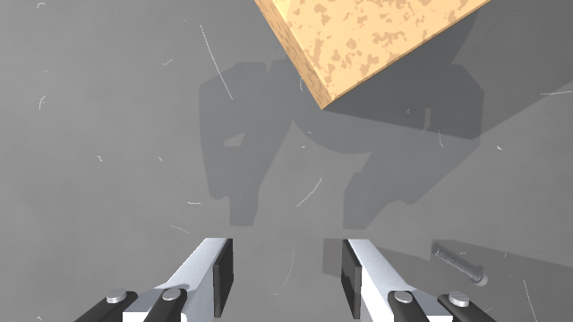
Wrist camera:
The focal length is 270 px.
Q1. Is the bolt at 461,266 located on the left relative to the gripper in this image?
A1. Nope

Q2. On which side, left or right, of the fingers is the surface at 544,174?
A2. Right

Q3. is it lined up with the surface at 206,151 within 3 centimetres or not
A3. Nope

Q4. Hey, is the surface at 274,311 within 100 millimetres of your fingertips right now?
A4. Yep

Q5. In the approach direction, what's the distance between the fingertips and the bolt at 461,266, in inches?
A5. 0.9 inches

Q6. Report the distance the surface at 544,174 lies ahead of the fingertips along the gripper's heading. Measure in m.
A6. 0.029 metres

